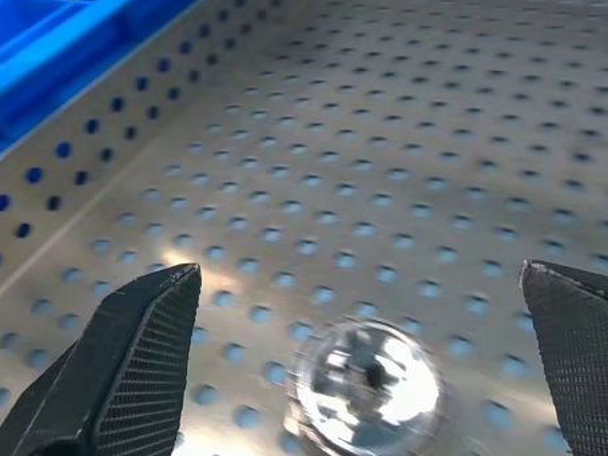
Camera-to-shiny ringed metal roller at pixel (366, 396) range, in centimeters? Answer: 14.4
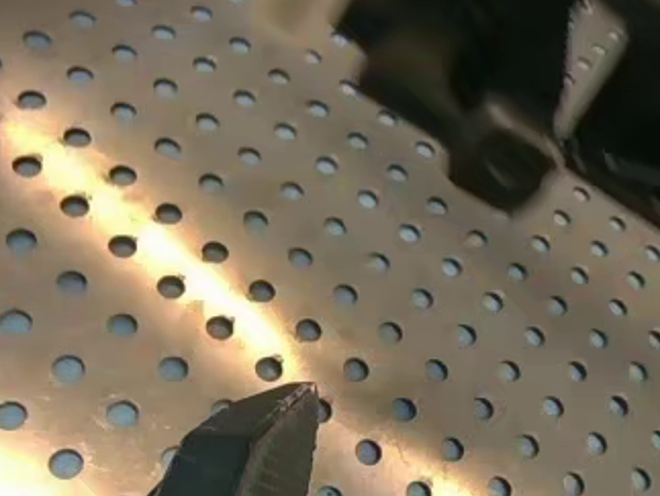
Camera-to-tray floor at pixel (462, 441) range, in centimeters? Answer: 20.4
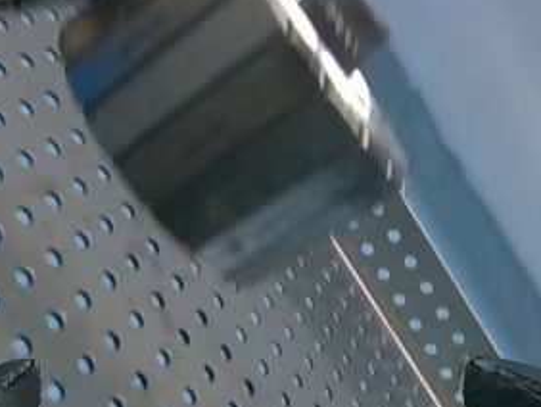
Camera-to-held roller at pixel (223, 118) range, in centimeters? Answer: 8.9
